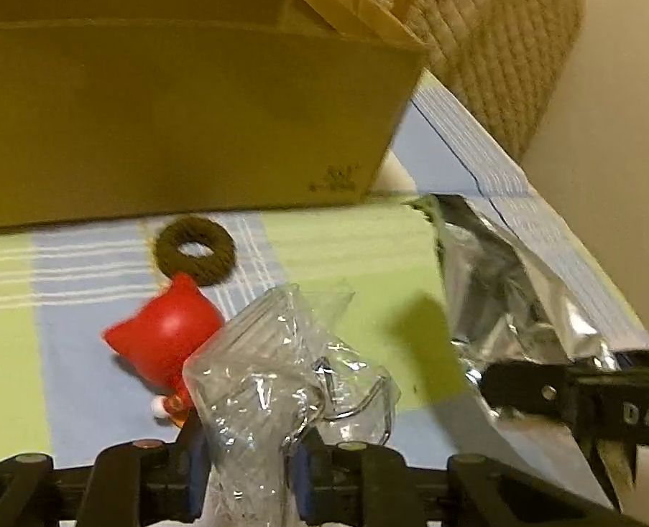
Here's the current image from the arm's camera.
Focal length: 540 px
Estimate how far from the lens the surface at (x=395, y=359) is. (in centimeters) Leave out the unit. 30.2
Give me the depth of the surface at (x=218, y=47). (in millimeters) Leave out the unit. 243
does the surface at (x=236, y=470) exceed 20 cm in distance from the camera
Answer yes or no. no
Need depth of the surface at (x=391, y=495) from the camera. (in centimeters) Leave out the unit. 8.2
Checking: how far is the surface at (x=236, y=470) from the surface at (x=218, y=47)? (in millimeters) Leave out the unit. 199
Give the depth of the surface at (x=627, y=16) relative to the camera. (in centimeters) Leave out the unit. 80.0
